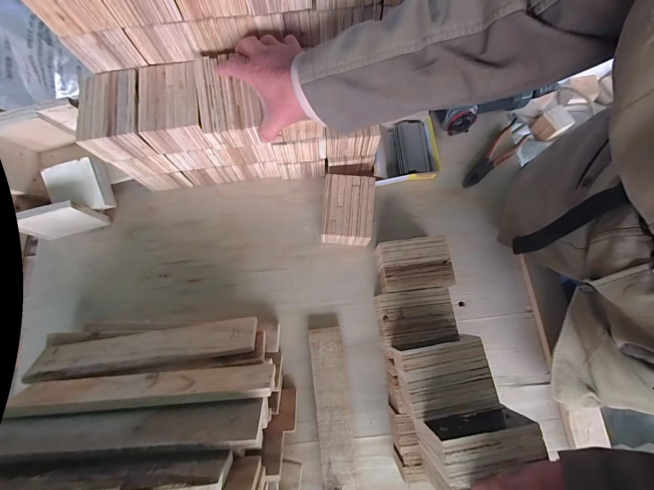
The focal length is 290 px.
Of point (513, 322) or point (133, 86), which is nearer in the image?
point (133, 86)

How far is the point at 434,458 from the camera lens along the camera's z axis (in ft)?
1.21

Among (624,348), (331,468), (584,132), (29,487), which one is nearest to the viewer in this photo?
(29,487)

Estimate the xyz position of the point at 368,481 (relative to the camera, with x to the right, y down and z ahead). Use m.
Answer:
(0.070, 0.399, 0.493)

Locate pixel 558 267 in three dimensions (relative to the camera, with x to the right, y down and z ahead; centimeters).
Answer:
(34.3, 3.3, 43.3)

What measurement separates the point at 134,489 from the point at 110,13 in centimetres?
58.5

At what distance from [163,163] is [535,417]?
79.2 centimetres

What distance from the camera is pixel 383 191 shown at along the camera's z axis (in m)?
0.60

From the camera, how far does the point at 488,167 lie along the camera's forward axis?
2.015 ft

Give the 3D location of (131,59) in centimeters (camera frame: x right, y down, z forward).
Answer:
(-30.3, -28.7, 45.3)

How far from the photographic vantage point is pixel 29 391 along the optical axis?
421 millimetres

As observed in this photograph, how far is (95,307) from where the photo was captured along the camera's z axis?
1.840 feet

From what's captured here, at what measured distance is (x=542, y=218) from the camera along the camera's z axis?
0.45 m

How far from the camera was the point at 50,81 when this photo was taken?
0.85m

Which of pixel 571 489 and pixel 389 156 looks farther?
pixel 389 156

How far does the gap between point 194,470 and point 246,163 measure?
47.3 centimetres

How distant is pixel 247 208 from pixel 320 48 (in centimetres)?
33.9

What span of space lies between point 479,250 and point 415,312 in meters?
0.21

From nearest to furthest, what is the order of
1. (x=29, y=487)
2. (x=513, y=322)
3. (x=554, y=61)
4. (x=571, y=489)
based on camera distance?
1. (x=554, y=61)
2. (x=571, y=489)
3. (x=29, y=487)
4. (x=513, y=322)

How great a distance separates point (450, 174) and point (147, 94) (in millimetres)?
570

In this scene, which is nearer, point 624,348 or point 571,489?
point 571,489

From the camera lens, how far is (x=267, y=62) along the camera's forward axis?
1.228 ft

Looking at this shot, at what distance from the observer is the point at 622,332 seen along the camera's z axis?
37.7 cm
